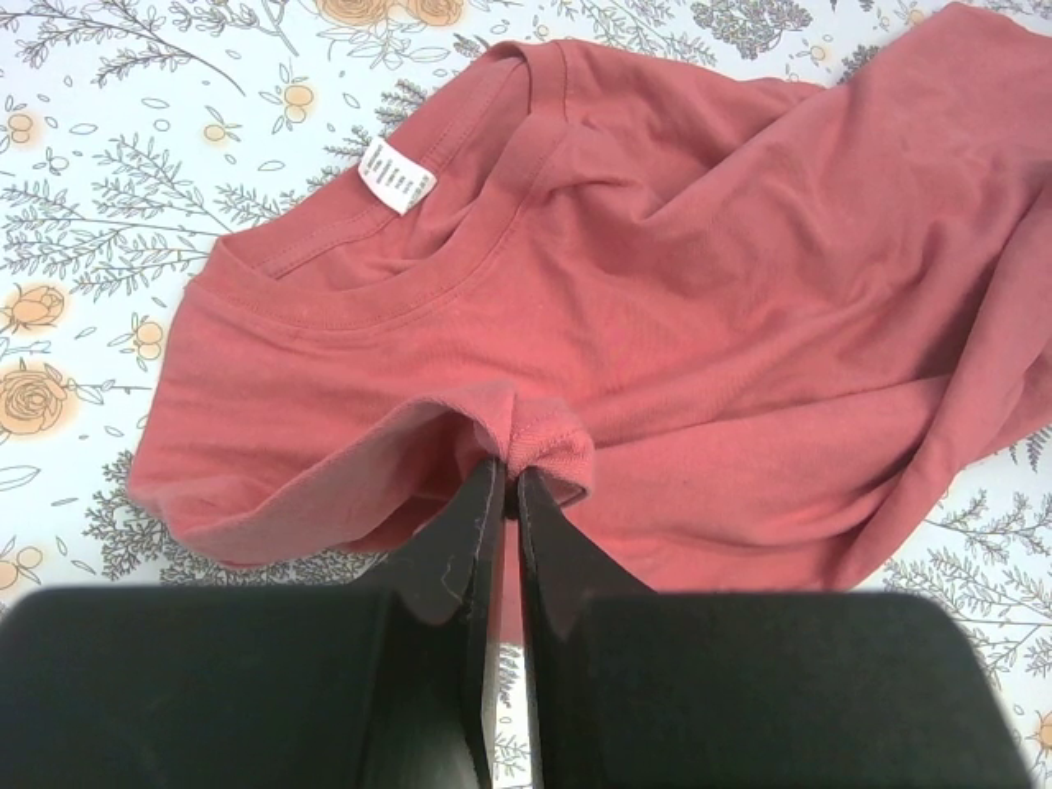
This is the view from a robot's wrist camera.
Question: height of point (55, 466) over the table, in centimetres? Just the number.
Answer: 0.0

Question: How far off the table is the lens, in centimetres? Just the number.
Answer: 28.2

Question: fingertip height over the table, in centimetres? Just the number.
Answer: 13.4

